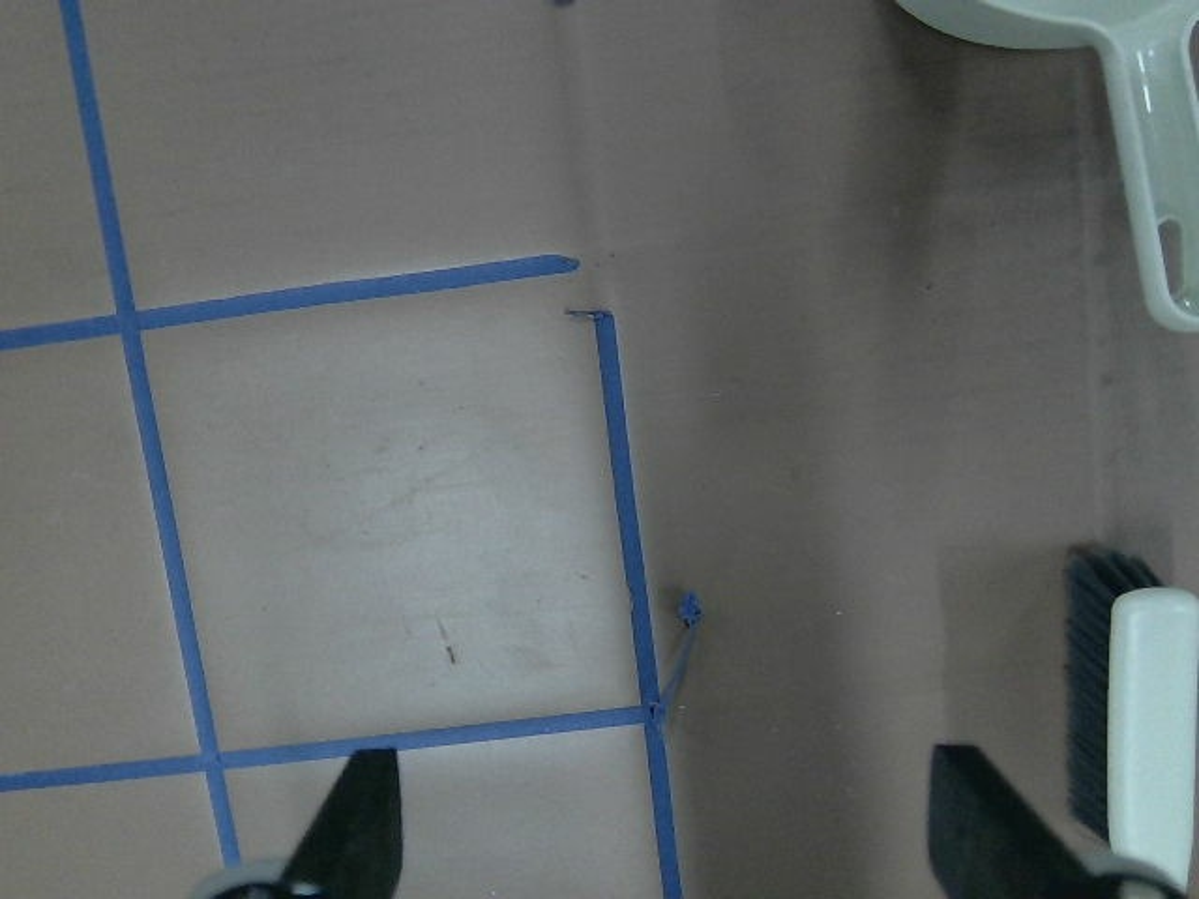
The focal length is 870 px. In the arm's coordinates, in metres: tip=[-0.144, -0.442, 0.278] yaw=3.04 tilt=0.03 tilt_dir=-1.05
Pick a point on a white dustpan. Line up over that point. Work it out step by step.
White dustpan: at (1138, 36)
Going straight down, the gripper lands at: (644, 516)
Offset right in the picture ≈ 0.204 m
Offset up in the picture ≈ 0.207 m
Picture right, in the arm's axes = (cos(yaw), sin(yaw)) = (cos(3.04), sin(3.04)) = (-0.995, 0.101)
Picture up, in the arm's axes = (-sin(yaw), cos(yaw)) = (-0.101, -0.995)
Move = offset right × picture right + offset up × picture up = 0.204 × (-0.995, 0.101) + 0.207 × (-0.101, -0.995) = (-0.224, -0.185) m
Target = tip + move = (-0.144, -0.442) + (-0.224, -0.185) = (-0.368, -0.627) m
Length of the move = √((-0.224)² + (-0.185)²) = 0.291 m
Lined up before the move (within 0.02 m)? 0.291 ≥ 0.02, so no
